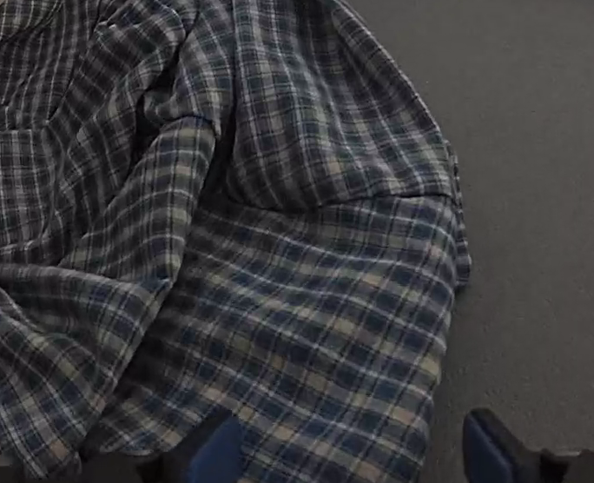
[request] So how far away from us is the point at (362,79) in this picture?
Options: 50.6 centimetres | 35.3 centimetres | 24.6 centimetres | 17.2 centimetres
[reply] 24.6 centimetres
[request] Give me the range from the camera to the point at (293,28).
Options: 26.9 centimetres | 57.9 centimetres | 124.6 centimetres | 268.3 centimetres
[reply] 26.9 centimetres
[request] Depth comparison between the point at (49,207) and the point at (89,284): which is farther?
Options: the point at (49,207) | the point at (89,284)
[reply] the point at (49,207)
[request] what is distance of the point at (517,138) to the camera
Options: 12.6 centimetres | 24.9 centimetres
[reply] 24.9 centimetres
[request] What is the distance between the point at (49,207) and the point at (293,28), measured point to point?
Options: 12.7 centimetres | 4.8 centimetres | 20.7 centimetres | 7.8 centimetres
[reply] 12.7 centimetres
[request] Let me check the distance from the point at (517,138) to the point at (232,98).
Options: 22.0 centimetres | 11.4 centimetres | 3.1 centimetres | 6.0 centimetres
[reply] 11.4 centimetres
